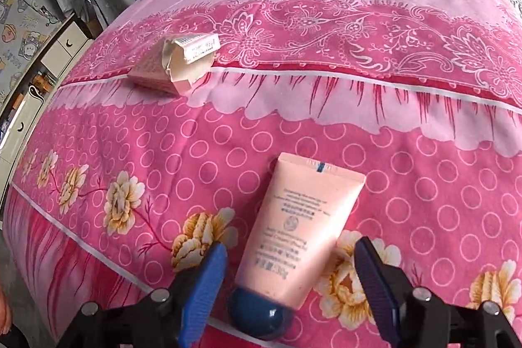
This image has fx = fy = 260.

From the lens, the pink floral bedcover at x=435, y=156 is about 0.136 m away.
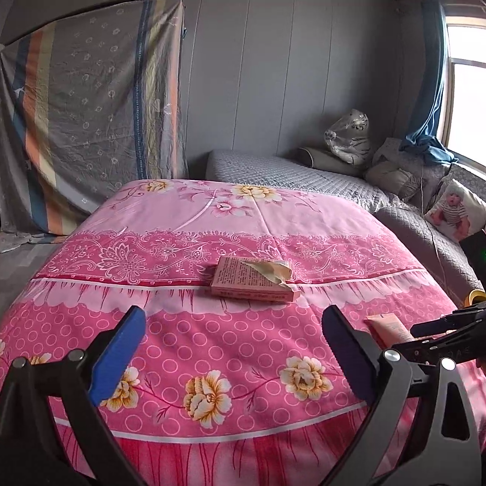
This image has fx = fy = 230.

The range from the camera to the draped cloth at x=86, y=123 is 1.061 m.
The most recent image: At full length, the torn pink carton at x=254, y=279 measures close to 0.088 m.
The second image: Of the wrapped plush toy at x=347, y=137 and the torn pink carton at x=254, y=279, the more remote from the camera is the wrapped plush toy.
